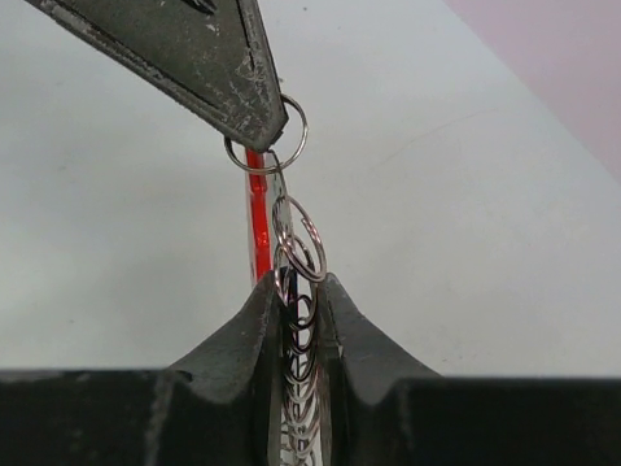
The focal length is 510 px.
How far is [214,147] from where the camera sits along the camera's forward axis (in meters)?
0.431

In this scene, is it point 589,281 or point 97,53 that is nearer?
point 97,53

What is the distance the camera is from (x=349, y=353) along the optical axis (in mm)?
89

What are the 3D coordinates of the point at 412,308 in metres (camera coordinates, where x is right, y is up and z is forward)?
(0.084, -0.062, 0.419)

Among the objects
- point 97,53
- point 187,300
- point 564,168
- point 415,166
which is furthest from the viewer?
point 564,168

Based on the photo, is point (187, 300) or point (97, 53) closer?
point (187, 300)

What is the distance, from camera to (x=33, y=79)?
397 mm

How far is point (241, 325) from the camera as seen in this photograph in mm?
103

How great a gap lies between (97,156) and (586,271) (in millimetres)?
483

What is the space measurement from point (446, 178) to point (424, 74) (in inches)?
6.48

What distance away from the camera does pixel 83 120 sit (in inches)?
15.54

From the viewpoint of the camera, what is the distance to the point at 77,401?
0.033 metres

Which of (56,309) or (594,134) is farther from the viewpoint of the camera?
(594,134)

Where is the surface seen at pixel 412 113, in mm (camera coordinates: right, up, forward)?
(114, 133, 566)

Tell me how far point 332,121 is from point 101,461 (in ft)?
1.614

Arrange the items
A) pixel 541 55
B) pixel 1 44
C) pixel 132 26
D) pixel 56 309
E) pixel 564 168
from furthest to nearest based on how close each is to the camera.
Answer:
pixel 541 55
pixel 564 168
pixel 1 44
pixel 56 309
pixel 132 26

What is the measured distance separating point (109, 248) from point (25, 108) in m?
0.137

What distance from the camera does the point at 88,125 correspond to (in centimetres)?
39.3

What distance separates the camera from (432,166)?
528mm

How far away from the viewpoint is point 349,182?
469 mm

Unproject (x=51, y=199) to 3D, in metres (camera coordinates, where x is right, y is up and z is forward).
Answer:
(-0.181, 0.024, 0.349)

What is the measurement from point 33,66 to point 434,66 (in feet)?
1.487

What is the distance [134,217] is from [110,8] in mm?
255
